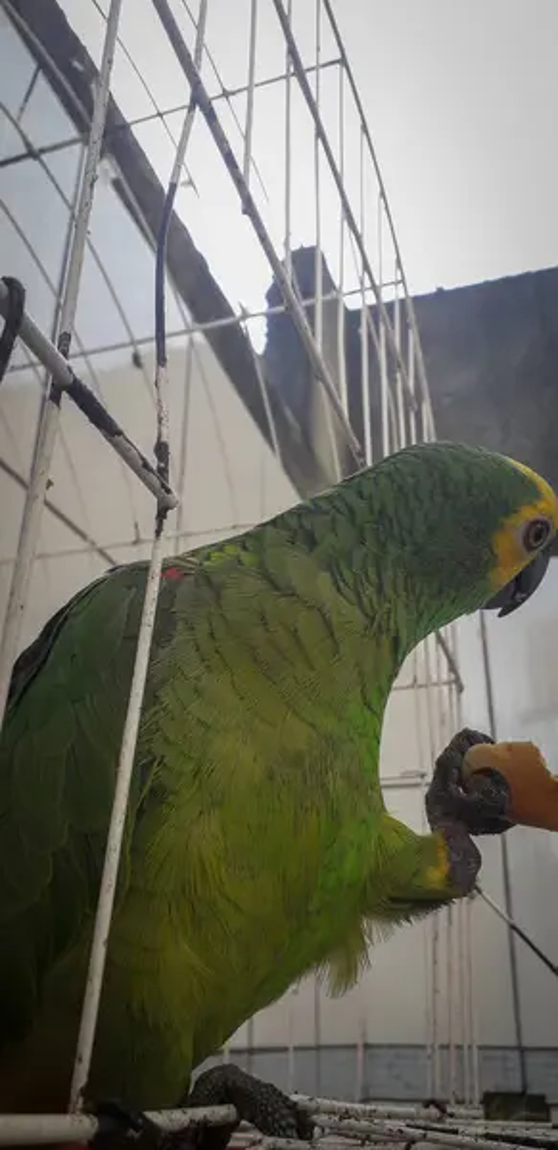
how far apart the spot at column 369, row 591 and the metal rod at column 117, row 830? About 22.6 centimetres
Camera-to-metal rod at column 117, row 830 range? About 41.7 centimetres
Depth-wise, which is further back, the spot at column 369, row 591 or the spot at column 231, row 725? The spot at column 369, row 591
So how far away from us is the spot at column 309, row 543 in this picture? About 61.5 centimetres
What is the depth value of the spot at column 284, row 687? About 54.6 centimetres
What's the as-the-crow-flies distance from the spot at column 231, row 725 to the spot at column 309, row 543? About 12.7 centimetres
